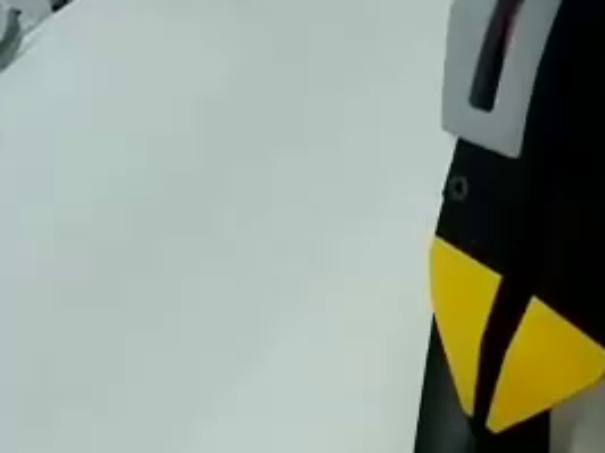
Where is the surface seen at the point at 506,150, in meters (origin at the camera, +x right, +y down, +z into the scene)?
(0.040, -0.016, 0.090)

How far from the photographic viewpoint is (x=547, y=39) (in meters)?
0.08

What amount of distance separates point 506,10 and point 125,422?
0.594 ft

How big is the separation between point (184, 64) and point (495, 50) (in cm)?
32.5

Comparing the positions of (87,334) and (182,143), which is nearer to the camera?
(87,334)

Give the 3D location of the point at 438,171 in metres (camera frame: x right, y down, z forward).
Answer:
(0.059, -0.025, 0.204)

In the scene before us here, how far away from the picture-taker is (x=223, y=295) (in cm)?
19.2

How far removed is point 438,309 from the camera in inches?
4.46

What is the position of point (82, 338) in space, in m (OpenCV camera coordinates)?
(-0.106, 0.046, 0.203)

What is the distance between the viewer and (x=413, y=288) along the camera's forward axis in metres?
0.17

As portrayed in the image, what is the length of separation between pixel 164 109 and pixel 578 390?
31.0 cm

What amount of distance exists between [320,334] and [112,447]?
3.74 inches

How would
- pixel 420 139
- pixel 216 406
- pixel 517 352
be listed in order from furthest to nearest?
1. pixel 420 139
2. pixel 216 406
3. pixel 517 352

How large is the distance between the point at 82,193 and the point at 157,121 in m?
0.07

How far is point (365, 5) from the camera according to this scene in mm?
362

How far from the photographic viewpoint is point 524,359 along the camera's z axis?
0.299ft

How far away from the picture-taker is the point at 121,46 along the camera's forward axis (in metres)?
0.47

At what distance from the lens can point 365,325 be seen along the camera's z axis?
0.535 ft

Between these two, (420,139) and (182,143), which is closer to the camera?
(420,139)

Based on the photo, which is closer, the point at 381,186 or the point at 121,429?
the point at 121,429

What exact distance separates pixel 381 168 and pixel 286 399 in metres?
0.11

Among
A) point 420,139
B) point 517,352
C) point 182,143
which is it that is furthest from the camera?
point 182,143

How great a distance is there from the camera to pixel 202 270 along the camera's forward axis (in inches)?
8.09
